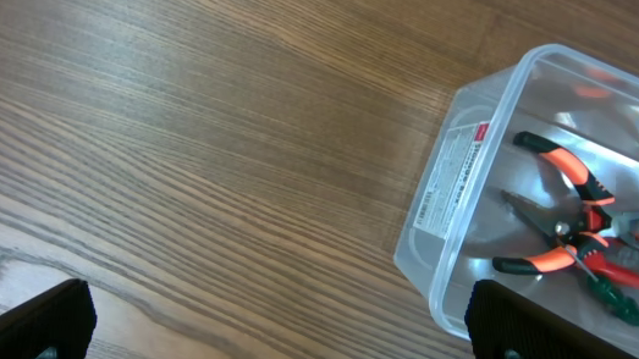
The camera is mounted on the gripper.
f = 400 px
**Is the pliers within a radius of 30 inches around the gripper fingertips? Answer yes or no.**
yes

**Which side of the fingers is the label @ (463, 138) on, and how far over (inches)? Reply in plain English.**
4.8 inches to the right, roughly.

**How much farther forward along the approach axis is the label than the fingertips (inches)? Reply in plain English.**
7.0 inches from the fingertips.

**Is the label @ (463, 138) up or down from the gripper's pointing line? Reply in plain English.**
The gripper should go down.

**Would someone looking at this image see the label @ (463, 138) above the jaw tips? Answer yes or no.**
Yes.

